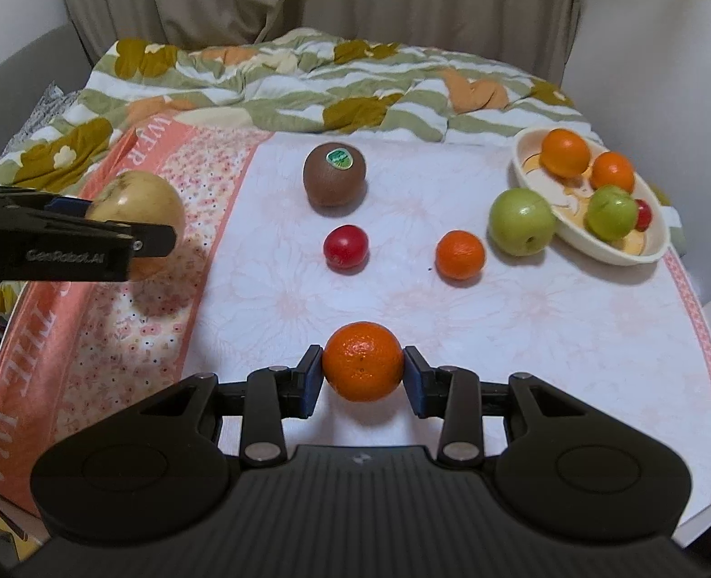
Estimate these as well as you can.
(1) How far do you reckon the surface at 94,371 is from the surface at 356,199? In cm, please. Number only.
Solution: 26
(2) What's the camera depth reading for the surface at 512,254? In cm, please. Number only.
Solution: 24
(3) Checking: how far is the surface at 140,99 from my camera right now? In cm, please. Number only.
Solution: 68
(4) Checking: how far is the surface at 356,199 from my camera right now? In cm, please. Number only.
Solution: 28
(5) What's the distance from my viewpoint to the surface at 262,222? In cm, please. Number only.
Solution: 27
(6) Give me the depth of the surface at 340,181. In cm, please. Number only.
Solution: 25
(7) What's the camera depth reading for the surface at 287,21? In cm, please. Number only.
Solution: 100
